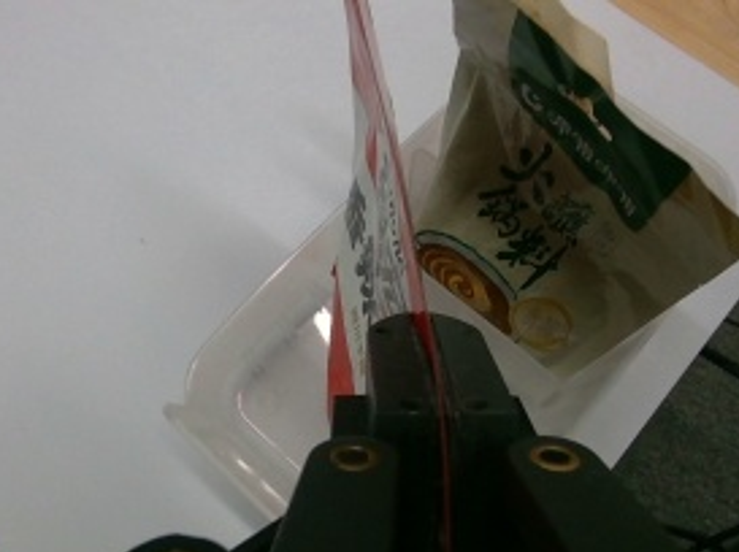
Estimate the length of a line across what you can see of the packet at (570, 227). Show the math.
True size ≈ 12.5 cm
Endpoints: (455, 81), (646, 323)
Size in pixels = √((646 − 455)² + (323 − 81)²) = 308 px
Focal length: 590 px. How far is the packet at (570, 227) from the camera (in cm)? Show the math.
Distance from the camera = focal length × true size / size in pixels = 590 × 12.5 / 308 = 23.9 cm
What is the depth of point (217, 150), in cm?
35.9
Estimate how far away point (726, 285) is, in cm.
33.4
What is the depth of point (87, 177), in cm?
35.4
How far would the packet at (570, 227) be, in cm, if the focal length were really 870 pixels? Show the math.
Distance from the camera = focal length × true size / size in pixels = 870 × 12.5 / 308 = 35.3 cm
